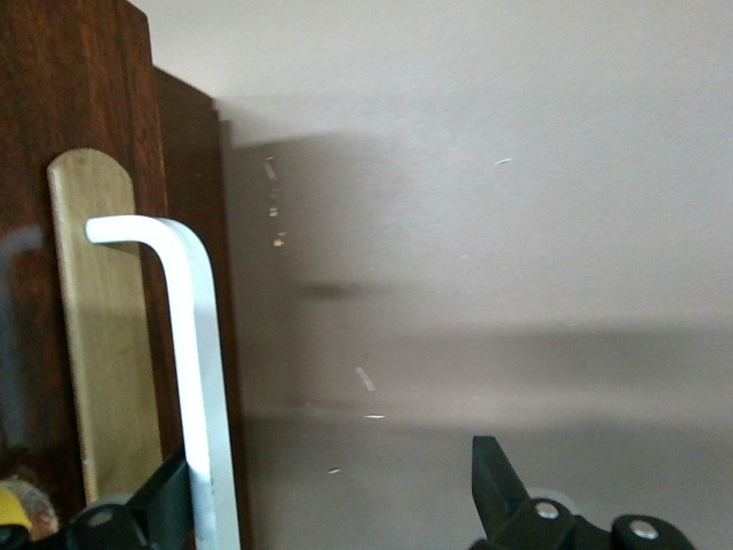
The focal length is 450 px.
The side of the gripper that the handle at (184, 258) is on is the left.
